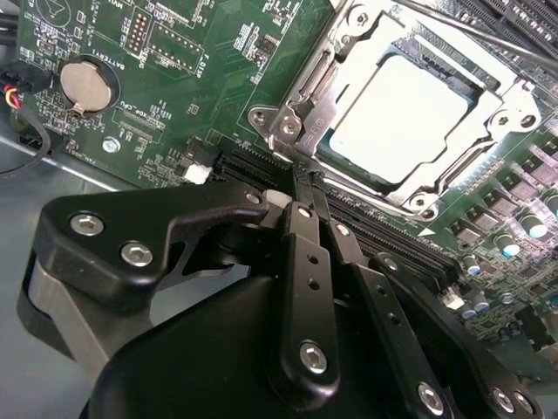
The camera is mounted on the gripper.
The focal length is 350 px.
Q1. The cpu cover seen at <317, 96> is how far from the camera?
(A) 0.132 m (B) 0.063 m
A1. A

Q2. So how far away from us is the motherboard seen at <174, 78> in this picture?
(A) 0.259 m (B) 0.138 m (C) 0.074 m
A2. B

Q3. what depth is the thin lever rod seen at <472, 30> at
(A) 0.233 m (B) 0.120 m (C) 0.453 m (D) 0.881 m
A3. B

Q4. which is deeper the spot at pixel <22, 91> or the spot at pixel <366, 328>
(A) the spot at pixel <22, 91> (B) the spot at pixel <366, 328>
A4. A

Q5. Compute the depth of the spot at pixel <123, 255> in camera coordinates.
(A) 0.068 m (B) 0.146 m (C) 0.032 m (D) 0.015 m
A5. A

